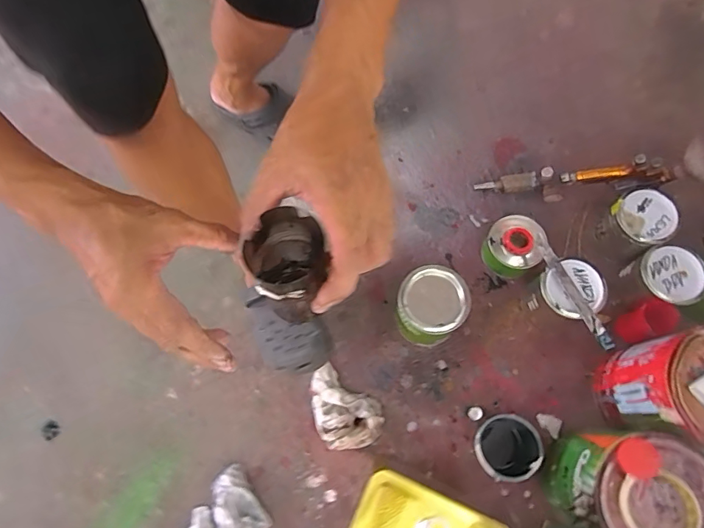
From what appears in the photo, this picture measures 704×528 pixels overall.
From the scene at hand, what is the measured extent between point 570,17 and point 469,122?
1.144 ft

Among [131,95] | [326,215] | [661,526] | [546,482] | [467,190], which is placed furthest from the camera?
[467,190]

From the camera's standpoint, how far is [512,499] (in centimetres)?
75.1

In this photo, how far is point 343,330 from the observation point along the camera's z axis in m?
0.835

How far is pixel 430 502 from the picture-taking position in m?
0.520

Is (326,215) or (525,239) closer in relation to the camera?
(326,215)

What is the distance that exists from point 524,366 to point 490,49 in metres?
0.744

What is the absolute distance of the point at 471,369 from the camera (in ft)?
2.662

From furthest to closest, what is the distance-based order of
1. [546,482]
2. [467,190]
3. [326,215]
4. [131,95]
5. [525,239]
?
[467,190], [525,239], [546,482], [131,95], [326,215]

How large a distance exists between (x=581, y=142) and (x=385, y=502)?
31.22 inches

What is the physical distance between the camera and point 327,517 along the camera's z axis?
2.449ft

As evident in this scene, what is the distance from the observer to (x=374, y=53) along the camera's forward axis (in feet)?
1.043

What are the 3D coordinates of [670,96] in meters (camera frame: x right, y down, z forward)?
(0.717, -0.377, 1.013)

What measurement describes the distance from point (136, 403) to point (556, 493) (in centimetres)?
72.1

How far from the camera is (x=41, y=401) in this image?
2.661 feet

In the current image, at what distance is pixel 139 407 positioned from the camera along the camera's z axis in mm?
808

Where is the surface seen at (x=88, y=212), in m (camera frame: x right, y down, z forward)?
(-0.195, -0.038, 0.336)

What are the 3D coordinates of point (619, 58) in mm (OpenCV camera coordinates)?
(608, -468, 1026)

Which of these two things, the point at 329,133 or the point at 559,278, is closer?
the point at 329,133

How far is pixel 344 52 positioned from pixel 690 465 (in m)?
0.659

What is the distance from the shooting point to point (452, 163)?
0.946 meters

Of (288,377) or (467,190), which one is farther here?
(467,190)

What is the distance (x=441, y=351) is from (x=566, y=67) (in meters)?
0.693
